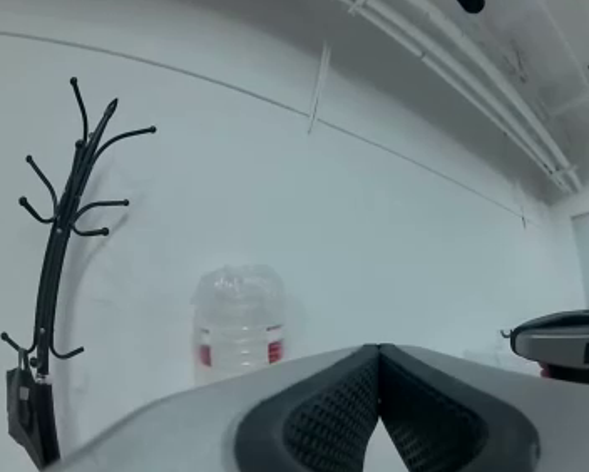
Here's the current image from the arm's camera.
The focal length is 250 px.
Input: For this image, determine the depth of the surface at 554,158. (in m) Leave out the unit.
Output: 1.66
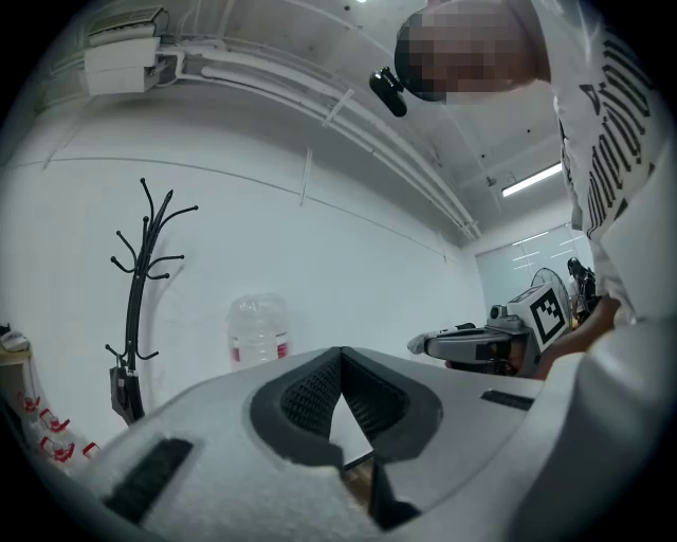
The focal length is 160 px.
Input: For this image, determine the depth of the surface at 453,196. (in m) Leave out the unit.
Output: 1.80
